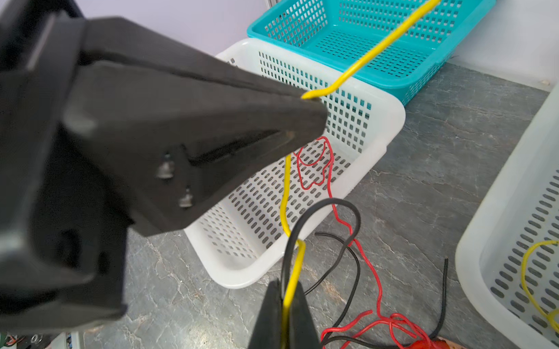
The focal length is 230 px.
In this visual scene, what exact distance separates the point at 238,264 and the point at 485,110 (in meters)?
0.401

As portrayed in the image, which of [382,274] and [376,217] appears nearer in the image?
[382,274]

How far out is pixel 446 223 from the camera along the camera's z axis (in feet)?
0.901

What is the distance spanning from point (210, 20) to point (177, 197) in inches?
26.97

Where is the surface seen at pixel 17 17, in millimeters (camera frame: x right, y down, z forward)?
(-79, -44, 68)

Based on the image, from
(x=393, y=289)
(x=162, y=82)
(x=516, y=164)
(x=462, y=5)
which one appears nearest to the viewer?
(x=162, y=82)

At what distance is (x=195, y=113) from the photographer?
0.063m

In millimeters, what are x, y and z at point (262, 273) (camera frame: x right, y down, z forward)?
(-15, 79, 201)

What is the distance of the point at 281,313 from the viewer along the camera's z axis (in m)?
0.076

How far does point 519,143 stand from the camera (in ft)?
0.637

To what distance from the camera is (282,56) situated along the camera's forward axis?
0.370 meters

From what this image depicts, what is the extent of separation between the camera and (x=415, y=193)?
0.302m

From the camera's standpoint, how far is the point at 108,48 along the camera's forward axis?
63 millimetres

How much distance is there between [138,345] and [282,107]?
1.204 feet

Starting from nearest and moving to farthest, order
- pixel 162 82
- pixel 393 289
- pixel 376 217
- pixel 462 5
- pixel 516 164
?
pixel 162 82
pixel 516 164
pixel 393 289
pixel 376 217
pixel 462 5

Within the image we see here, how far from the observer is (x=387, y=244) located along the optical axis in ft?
0.922

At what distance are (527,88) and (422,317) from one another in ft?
1.159

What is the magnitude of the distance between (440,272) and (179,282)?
12.97 inches

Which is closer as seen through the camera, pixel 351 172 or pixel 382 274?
pixel 351 172

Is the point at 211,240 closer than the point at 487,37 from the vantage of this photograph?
Yes

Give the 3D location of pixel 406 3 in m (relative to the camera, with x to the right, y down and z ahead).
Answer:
(0.238, -0.300, 0.413)

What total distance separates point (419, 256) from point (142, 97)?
305 mm

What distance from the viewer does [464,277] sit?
161 mm
